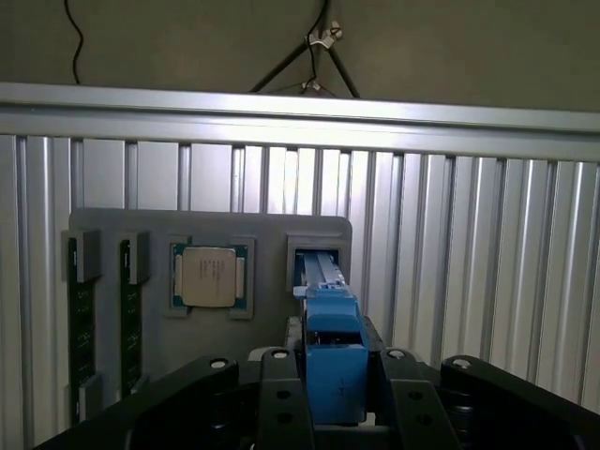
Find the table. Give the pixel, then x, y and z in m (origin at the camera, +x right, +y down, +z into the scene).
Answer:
[470, 234], at (0.133, 0.005, 0.287)

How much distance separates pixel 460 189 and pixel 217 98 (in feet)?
0.640

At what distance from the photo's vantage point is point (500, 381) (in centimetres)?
9.5

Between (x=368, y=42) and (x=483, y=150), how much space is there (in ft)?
3.095

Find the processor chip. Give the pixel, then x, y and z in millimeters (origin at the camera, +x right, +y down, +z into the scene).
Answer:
[211,276], at (-61, 32, 254)

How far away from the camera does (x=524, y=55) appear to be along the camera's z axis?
3.625 ft

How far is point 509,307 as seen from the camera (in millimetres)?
292

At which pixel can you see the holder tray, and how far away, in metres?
(272,329), 0.272 metres

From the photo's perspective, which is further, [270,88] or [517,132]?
[270,88]

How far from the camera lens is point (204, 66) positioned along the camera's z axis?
3.456 ft

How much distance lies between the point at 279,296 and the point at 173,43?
3.381 ft

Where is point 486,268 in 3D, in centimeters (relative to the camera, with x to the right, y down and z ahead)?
(14.7, 3.1, 28.9)

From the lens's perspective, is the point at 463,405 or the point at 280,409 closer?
the point at 280,409

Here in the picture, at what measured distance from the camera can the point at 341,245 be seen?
245 mm

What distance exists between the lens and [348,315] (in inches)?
4.84

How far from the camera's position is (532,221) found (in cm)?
28.8

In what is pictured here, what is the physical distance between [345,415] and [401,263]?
0.600 ft

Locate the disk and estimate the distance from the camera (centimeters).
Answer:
(333, 352), 11.5 centimeters

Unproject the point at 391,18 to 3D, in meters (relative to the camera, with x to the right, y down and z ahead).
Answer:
(0.272, -0.625, 1.085)

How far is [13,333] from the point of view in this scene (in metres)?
0.277

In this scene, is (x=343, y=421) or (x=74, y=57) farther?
(x=74, y=57)
